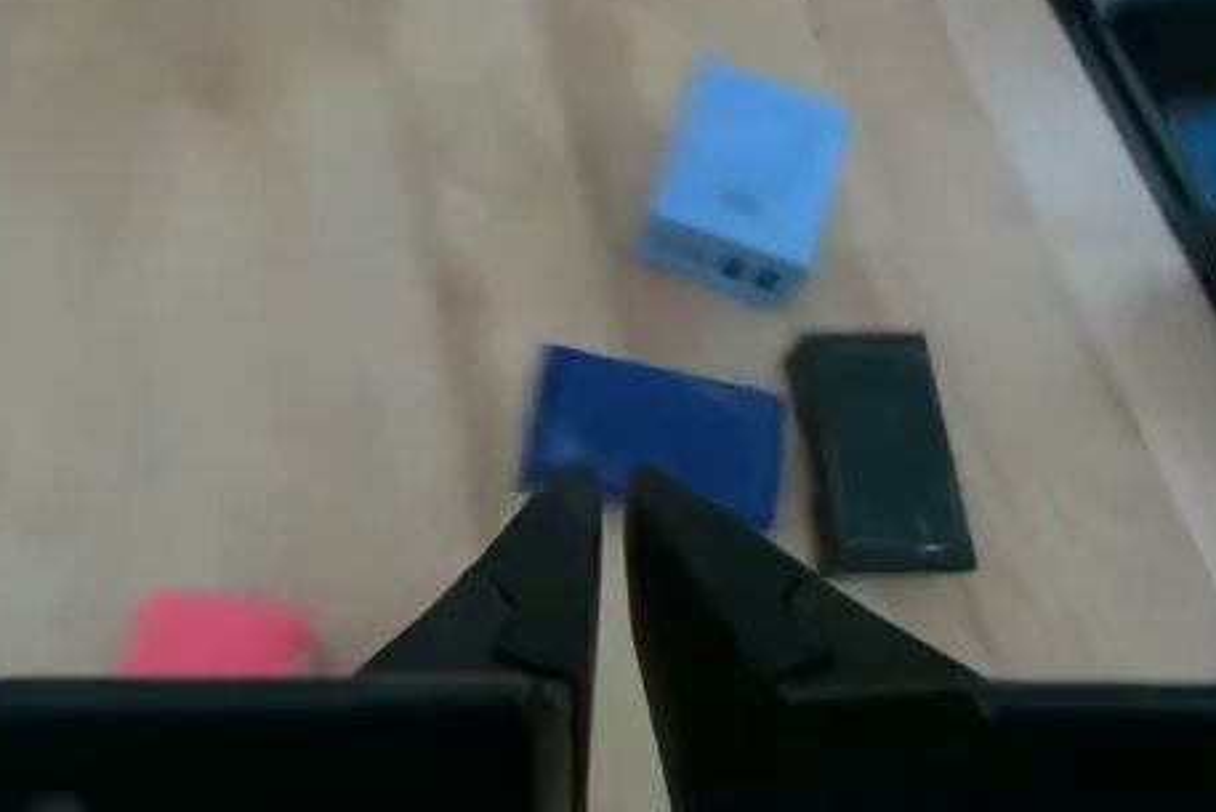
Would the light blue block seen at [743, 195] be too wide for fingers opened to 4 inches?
no
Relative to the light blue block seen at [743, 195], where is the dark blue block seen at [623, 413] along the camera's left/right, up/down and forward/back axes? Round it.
left: 1 inch, down: 2 inches and back: 1 inch
